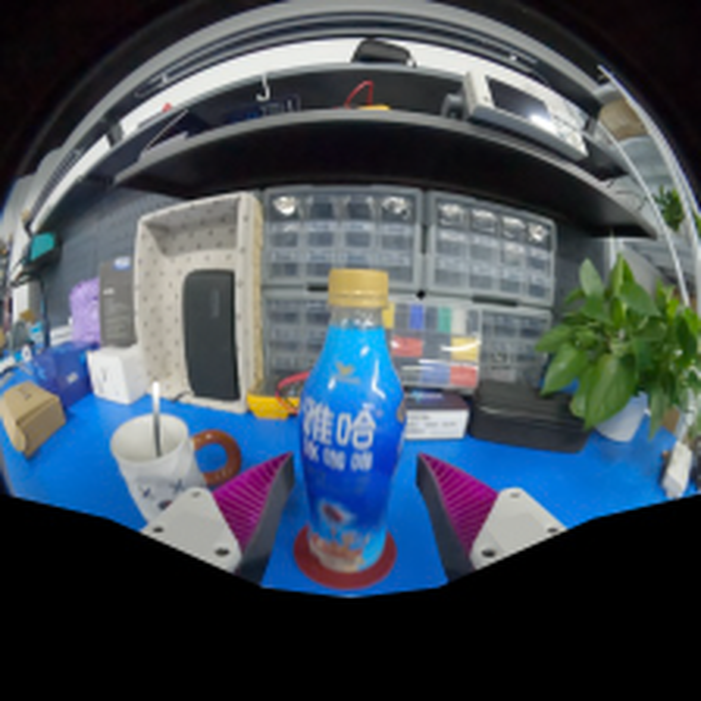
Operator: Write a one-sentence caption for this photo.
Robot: A drink bottle stands on a round coaster between two gripper fingers on a cluttered workbench, with a mug on one side and a leafy plant on the other.
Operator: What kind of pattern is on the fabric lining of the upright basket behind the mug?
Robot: small, scattered dark marks
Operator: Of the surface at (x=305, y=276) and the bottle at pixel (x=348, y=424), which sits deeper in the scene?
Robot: the surface at (x=305, y=276)
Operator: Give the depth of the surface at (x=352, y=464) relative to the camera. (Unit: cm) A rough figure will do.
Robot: 13 cm
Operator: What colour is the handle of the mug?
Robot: The mug's handle is brown.
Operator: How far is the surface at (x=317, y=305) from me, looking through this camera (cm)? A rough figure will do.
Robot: 46 cm
